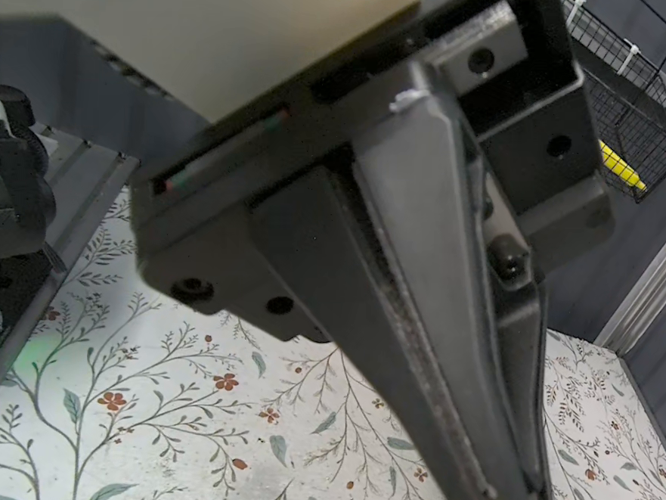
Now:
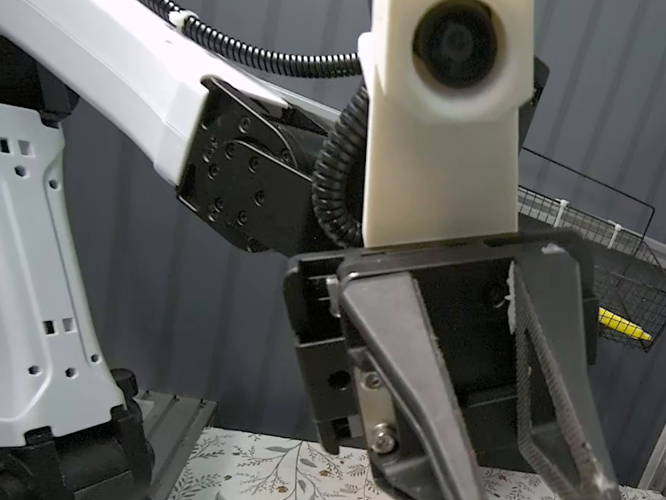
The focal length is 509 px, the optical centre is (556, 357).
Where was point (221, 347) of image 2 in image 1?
[143, 91]
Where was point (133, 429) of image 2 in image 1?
[16, 157]
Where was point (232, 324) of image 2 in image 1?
hidden
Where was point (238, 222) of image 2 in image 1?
moved
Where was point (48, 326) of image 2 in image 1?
out of view
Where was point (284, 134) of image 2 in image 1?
out of view
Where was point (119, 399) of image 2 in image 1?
out of view
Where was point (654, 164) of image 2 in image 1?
out of view
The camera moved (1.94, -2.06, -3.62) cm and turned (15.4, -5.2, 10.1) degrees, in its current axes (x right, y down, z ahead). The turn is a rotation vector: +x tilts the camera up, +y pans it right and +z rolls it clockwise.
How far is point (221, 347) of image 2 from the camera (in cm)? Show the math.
Same point in image 1: (143, 91)
Lens distortion: small, but non-square pixels can throw off triangulation
Depth: about 66.2 cm
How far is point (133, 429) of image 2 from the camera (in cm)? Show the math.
Same point in image 1: (16, 157)
Lens distortion: small, but non-square pixels can throw off triangulation
Depth: about 37.4 cm
